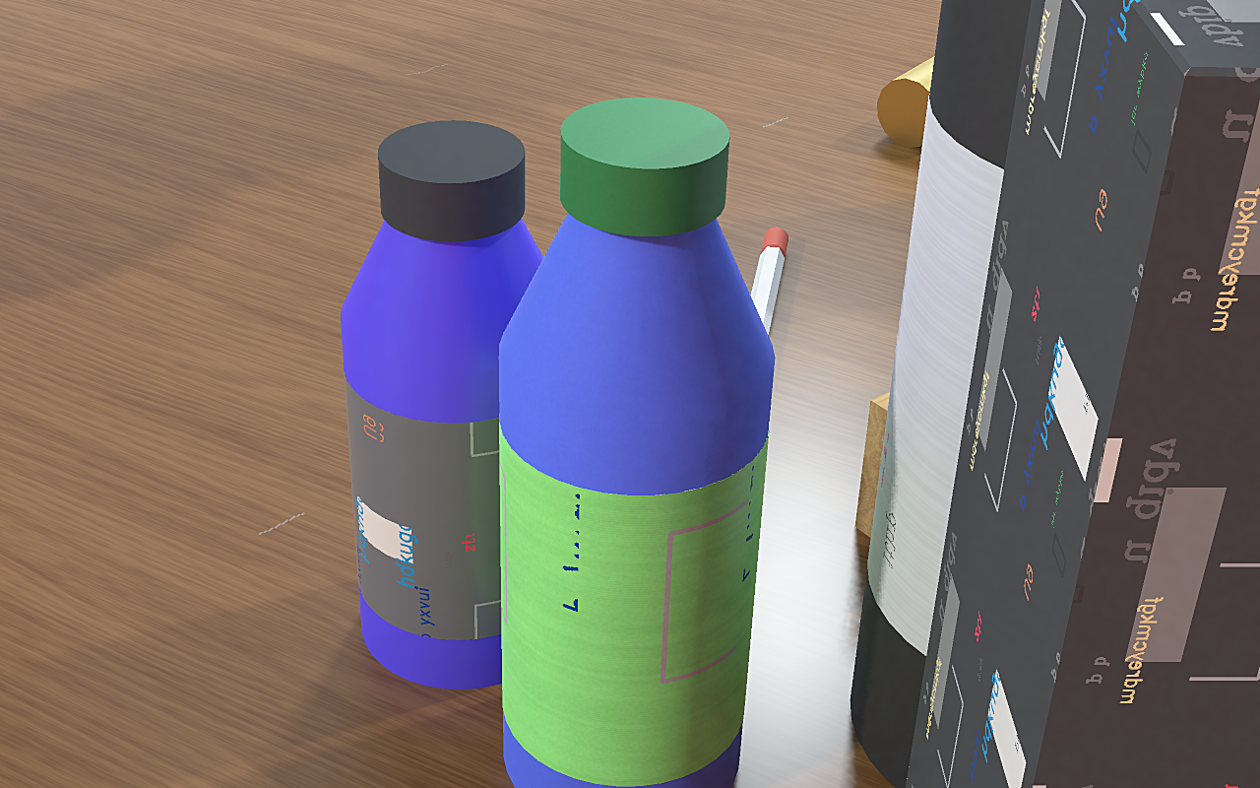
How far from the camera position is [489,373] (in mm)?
364

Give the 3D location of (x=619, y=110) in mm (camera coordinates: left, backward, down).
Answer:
(2, -321, -51)

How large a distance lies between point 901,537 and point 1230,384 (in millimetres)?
138

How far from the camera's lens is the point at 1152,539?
240 mm

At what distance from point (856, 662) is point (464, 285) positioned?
4.93 inches

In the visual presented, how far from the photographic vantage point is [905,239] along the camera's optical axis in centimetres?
60.3

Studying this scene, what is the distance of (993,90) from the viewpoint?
0.985ft

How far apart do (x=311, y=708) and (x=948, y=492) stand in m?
0.156

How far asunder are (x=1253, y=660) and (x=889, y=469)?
0.386 feet

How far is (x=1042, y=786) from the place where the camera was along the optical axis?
0.871 ft

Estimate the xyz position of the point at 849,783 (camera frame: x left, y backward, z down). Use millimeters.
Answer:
(-48, -388, 85)

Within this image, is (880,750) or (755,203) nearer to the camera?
(880,750)

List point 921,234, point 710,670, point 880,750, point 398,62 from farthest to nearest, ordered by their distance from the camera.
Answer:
point 398,62, point 880,750, point 710,670, point 921,234

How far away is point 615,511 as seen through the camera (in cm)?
32.7

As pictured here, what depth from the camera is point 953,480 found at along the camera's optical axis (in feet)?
1.114

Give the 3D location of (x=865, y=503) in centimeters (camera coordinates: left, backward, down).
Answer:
(-6.1, -45.9, 2.8)

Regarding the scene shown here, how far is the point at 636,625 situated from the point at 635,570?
1.4cm

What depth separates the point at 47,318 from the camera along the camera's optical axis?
54.2 centimetres

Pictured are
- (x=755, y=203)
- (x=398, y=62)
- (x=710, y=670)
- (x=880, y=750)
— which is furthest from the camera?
(x=398, y=62)

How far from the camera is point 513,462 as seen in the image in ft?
1.104

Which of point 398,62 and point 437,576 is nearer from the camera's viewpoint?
point 437,576

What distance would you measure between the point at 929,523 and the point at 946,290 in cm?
5.1
